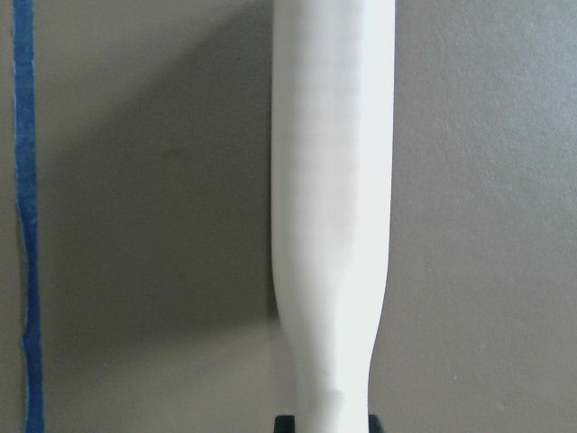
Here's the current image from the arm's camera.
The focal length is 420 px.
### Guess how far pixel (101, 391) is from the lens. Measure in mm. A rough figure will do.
203

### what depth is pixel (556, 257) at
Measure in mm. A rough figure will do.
197

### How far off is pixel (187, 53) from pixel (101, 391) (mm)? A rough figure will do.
168

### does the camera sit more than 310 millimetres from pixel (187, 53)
no

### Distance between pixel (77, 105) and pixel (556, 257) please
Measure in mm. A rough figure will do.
238

